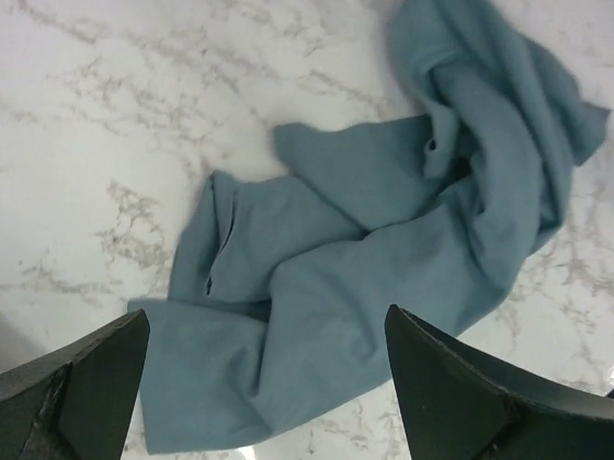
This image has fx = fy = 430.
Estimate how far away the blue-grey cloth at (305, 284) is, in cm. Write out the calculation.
Physical span ≈ 54.3 cm
Edges: (146, 428), (555, 59)
Apparent span = √((555 - 146)² + (428 - 59)²) = 551 px
Distance from the camera = focal length · physical span / apparent span = 430 · 54.3 / 551 = 42.4 cm
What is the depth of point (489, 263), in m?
0.38
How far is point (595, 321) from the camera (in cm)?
43.5
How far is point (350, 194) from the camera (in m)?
0.41
